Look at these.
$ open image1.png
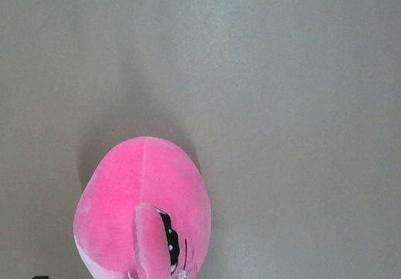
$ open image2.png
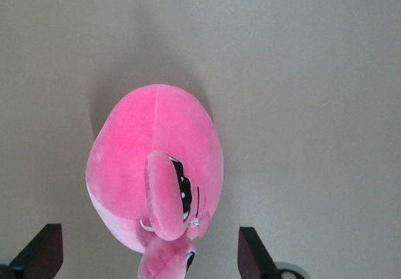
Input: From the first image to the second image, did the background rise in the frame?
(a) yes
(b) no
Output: a
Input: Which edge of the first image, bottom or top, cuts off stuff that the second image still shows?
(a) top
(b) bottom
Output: b
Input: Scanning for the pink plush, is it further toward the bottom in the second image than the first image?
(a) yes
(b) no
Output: b
